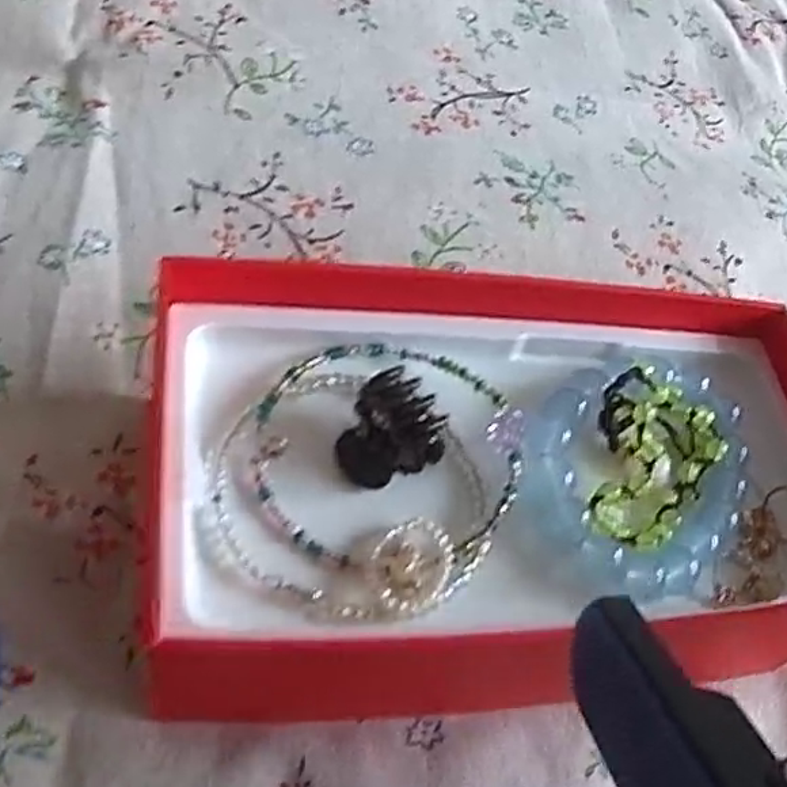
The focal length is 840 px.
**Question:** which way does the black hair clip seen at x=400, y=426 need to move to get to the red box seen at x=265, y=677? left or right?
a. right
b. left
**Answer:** b. left

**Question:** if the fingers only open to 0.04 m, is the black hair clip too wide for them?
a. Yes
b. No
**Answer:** b. No

